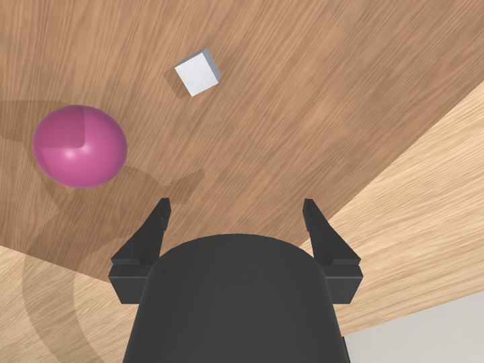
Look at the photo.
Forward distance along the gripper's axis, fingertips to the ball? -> 5.8 centimetres.
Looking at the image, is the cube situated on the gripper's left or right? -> Left.
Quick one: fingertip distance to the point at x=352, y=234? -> 21.7 centimetres.
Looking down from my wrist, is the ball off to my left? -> Yes.
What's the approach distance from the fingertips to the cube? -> 9.3 centimetres.
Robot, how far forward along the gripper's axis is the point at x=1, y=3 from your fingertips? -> 12.4 centimetres.
